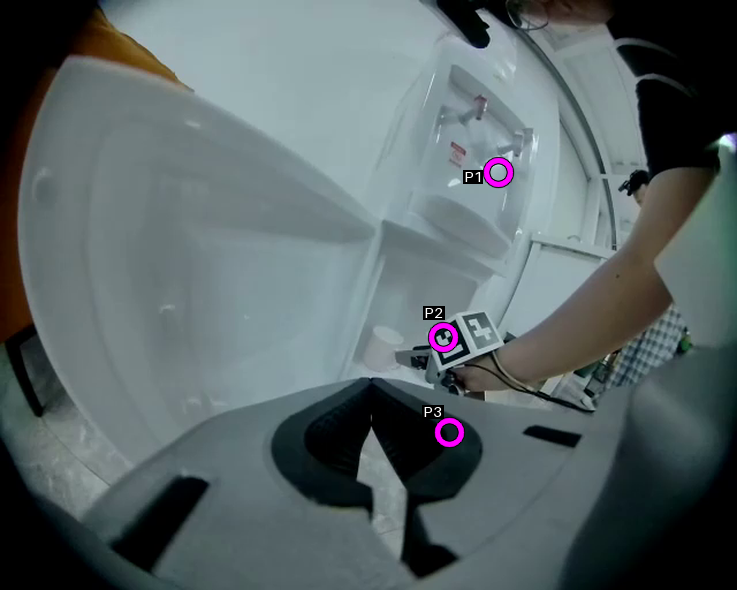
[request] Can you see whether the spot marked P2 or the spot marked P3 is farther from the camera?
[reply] the spot marked P2
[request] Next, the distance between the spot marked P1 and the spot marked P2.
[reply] 35.4 cm
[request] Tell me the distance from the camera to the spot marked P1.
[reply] 26.2 cm
